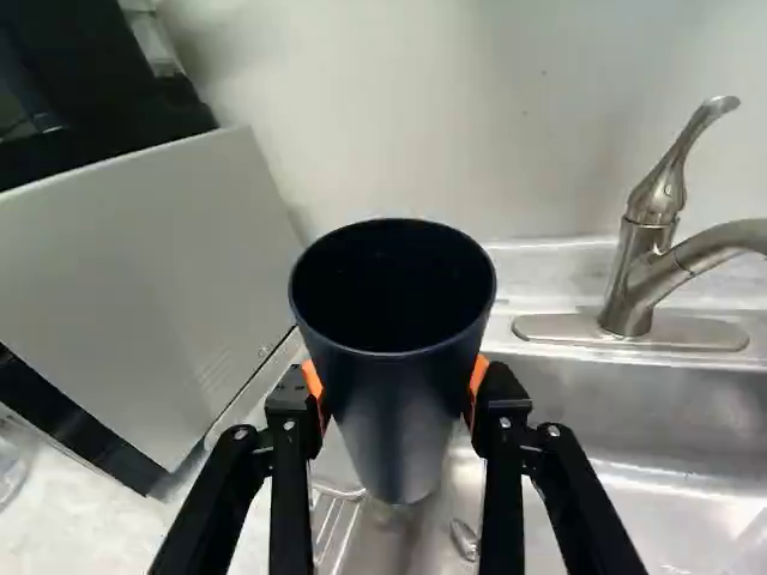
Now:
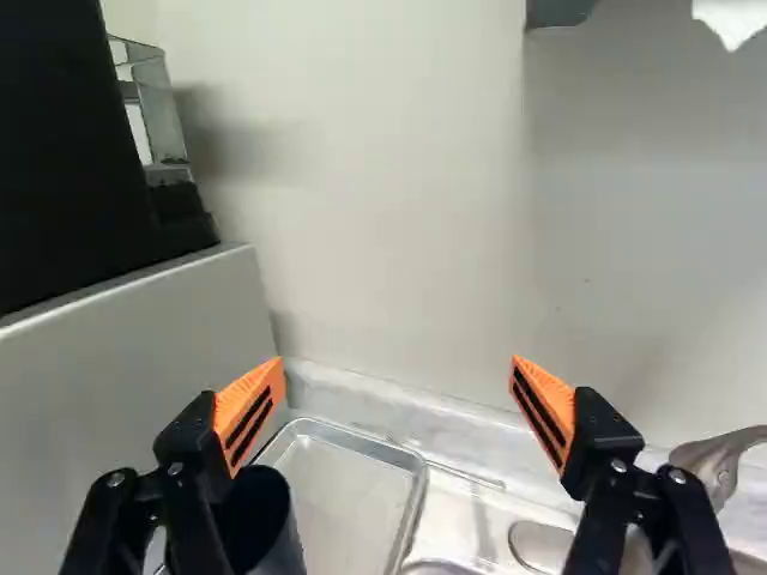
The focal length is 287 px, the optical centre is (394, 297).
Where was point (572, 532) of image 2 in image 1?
[566, 314]
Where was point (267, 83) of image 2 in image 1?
out of view
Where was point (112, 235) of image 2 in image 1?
[138, 112]
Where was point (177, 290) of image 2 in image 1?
[199, 156]
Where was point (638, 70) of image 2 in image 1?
out of view
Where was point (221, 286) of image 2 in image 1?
[232, 159]
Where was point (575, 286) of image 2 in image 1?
[535, 82]
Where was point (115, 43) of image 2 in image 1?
out of view
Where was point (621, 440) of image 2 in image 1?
on the gripper
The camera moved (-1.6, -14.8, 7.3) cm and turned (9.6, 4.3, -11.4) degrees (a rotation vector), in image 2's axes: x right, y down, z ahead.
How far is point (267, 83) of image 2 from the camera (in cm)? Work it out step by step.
Same point in image 1: out of view, so can't triangulate
Depth ≈ 33.8 cm
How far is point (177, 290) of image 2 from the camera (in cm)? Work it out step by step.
Same point in image 1: (199, 156)
Lens distortion: small
With the camera's turn undone = (199, 156) rotated by (-9.6, -4.3, 11.4) degrees = (210, 170)
Disparity in y = 170 − 290 = -120 px
Pixels from centre = 170 − 297 = -127 px
Depth = (focal length × move down − pixels from centre × move ahead) ÷ disparity = (287 × (-14.8) − (-127) × 7.3) ÷ (-120) = (-4247.6 − (-927.1)) ÷ (-120) = -3320.5 ÷ (-120) = 27.7 cm
